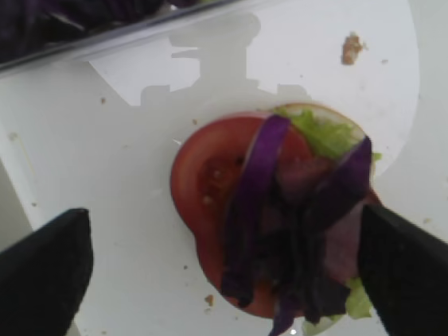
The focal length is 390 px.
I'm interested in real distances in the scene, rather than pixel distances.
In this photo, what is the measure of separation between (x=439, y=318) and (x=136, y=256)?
0.159m

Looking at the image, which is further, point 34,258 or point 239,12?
point 239,12

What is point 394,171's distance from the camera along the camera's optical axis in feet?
0.626

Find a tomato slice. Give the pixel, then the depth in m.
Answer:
[207, 178], 0.160 m

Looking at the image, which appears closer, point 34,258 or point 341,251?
point 34,258

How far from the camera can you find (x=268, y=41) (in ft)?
0.559

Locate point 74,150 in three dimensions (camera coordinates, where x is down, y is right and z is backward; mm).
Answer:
(-9, -71, -186)

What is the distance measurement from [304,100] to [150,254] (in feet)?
0.359

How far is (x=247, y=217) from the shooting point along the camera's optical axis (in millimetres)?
141

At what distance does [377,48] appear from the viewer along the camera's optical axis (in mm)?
172

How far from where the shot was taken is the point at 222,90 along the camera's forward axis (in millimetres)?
177

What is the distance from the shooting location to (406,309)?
8.3 centimetres

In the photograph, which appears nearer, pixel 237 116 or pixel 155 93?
pixel 237 116

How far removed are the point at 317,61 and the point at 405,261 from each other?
0.111 m

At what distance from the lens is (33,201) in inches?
7.65

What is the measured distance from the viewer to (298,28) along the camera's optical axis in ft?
0.553

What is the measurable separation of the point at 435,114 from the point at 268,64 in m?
0.081

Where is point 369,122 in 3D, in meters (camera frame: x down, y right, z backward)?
(-0.022, 0.068, -0.183)
